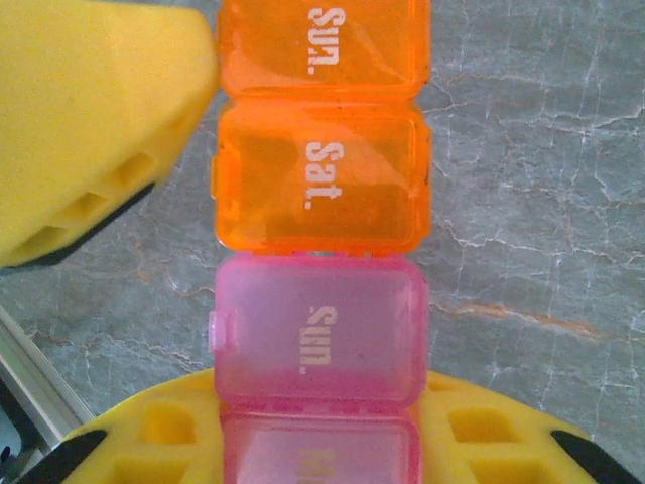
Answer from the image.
**Question:** point (511,161) further from lens than the pill box @ (320,332)
**Answer:** yes

**Question:** In terms of depth, which comes first from the camera: point (316,370) or point (501,162)? Answer in a sentence.
**Answer:** Point (316,370) is closer to the camera.

**Question:** Camera-to-point (481,335) range (cm)? Tell me briefly.
**Answer:** 17.2 centimeters from the camera.

**Question:** How far away from the viewer does point (282,153) sit (cm)? Tell me briefly.
**Answer:** Somewhere near 7.2 centimeters.

**Question:** Camera distance of point (54,466) (cm)? Tell me briefly.
**Answer:** Somewhere near 5.4 centimeters.

**Question:** i need the depth for point (86,400)
In cm, please. Tell me briefly.
**Answer:** Roughly 24.4 centimeters from the viewpoint.

